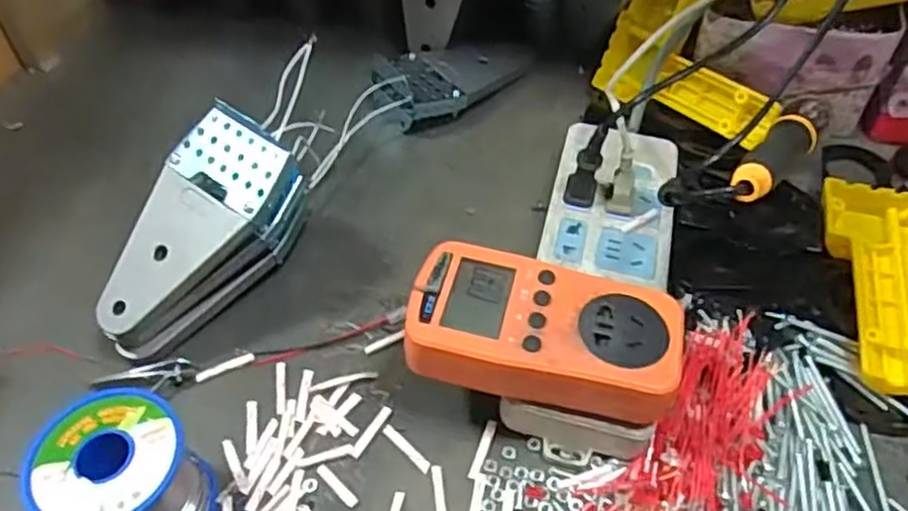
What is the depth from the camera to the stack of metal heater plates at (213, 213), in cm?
40.8
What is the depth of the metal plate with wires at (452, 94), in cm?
56.3
